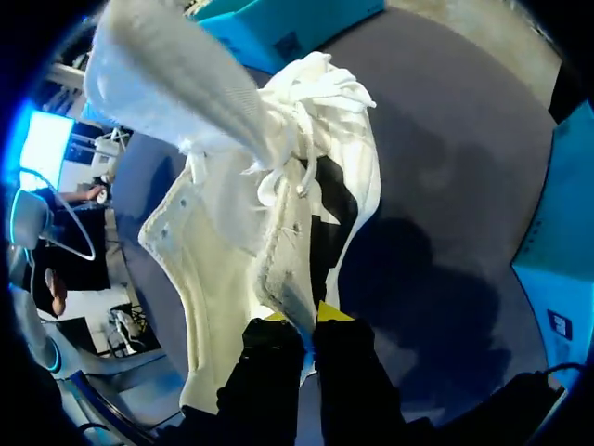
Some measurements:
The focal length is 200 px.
Question: If I'm looking through this camera, how far away is the point at (386, 323) in inches?
Answer: 7.2 in

Question: distance from camera to the point at (143, 200) in inches?
Answer: 14.0 in

Question: how far away is the point at (143, 200) from the point at (380, 317)
Use inches.
Answer: 21.7 in

Question: Quick check: how far is the point at (388, 142) from the point at (403, 297) in inches?
Answer: 6.7 in

